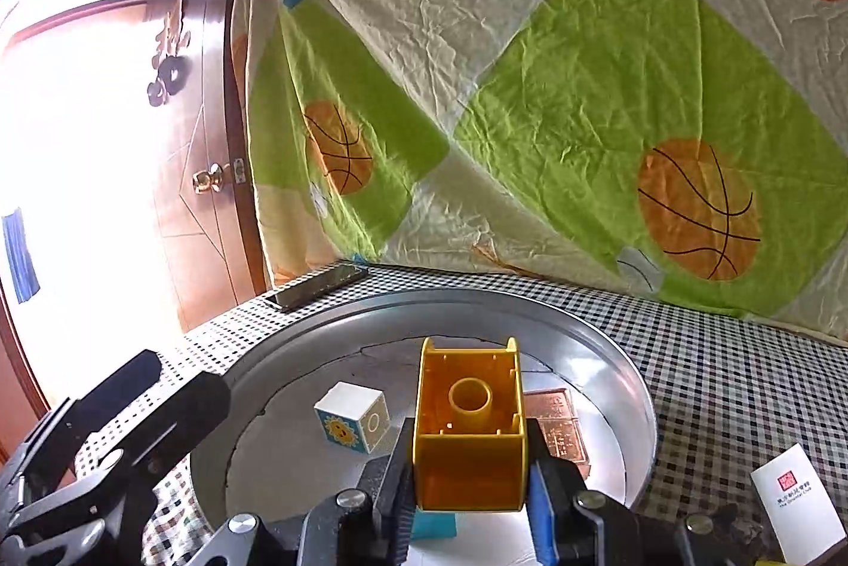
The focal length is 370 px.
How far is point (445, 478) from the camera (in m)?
0.098
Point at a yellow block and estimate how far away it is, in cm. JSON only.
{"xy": [471, 422], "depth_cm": 10.3}
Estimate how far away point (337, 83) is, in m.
0.439
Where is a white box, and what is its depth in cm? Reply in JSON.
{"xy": [352, 414], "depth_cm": 21.6}
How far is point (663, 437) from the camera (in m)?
0.230
